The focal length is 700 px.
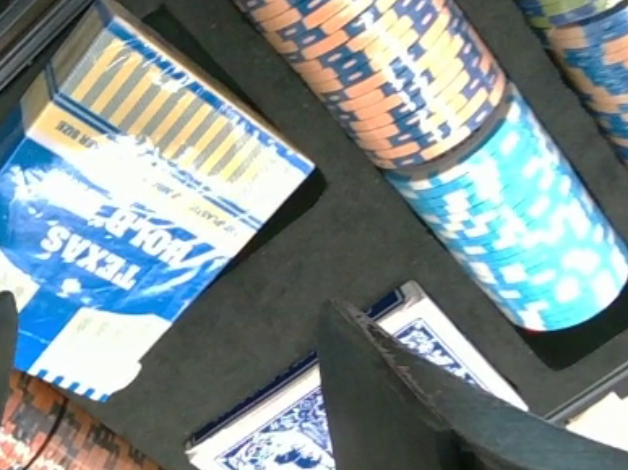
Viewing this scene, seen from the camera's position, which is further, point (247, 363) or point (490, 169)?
point (247, 363)

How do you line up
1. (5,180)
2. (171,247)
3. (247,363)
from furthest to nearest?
1. (247,363)
2. (171,247)
3. (5,180)

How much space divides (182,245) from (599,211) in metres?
0.12

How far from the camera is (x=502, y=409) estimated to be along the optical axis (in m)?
0.10

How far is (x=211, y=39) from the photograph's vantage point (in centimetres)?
16.6

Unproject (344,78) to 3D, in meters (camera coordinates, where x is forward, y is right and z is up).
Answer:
(0.164, 0.007, 0.036)

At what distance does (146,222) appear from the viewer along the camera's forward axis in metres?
0.17

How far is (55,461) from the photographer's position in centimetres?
20.1

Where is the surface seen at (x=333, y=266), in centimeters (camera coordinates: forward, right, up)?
(20.4, 0.5, -0.9)

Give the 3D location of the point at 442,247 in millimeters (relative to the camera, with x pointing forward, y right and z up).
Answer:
(209, 35, -3)

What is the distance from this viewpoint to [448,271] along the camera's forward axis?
0.21 m

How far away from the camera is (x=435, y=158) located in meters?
0.18

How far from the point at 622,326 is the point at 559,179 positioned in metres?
0.08

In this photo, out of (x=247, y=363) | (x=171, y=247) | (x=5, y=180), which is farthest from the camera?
(x=247, y=363)

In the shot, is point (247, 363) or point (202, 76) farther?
point (247, 363)

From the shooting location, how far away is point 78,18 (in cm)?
15.7

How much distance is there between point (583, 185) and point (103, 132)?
13.0 centimetres

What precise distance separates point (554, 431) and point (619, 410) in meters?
0.28

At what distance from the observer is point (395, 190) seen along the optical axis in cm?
19.7

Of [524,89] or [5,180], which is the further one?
[524,89]

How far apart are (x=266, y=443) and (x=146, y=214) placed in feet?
0.31

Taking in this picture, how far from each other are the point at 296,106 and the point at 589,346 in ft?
0.44

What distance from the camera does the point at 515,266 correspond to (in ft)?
0.65
